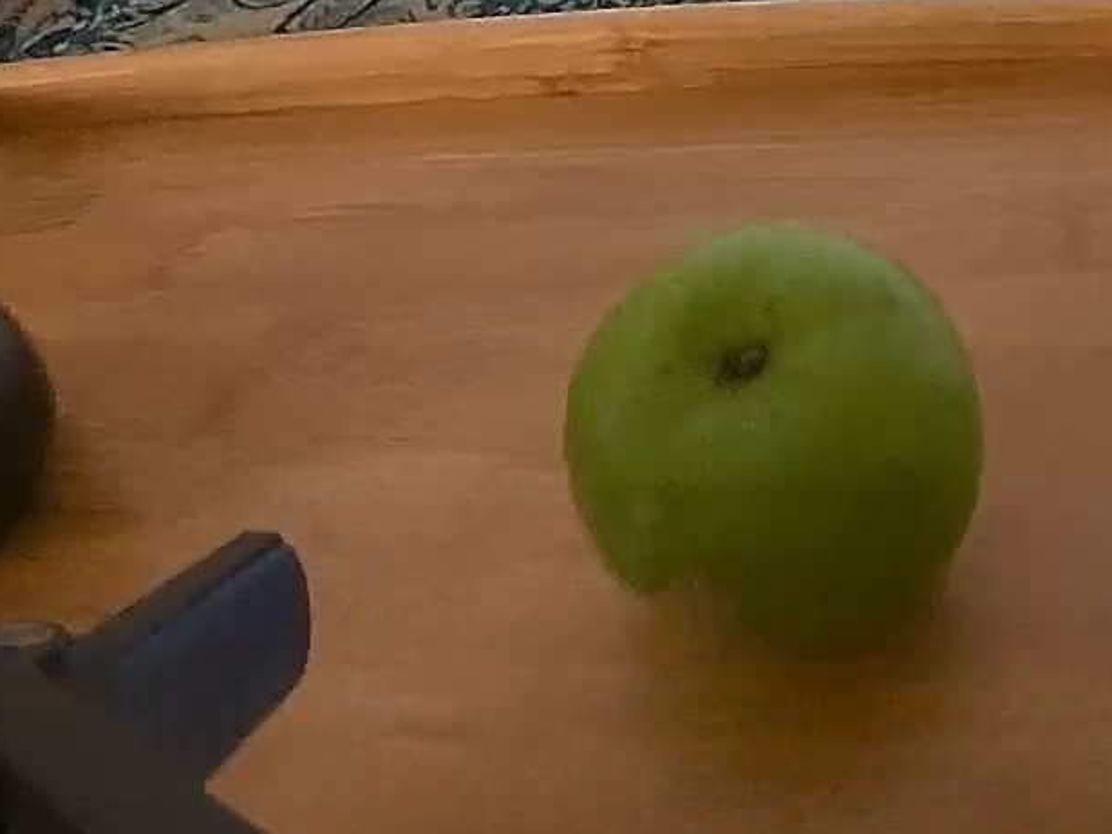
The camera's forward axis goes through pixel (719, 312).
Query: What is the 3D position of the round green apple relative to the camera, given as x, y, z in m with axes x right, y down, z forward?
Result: 0.006, 0.023, 0.167
